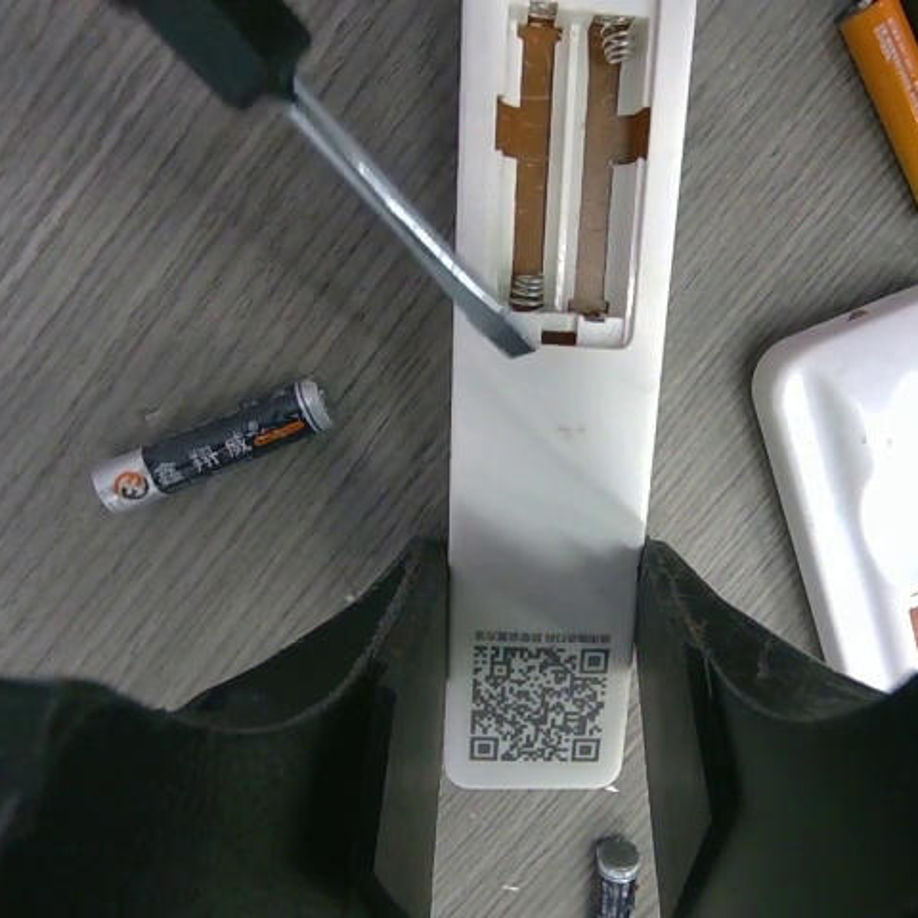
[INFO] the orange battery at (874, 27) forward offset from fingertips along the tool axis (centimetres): 6.5
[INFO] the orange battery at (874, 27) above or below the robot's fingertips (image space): above
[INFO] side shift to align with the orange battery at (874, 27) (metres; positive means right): +0.061
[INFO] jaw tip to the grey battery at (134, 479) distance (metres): 0.075
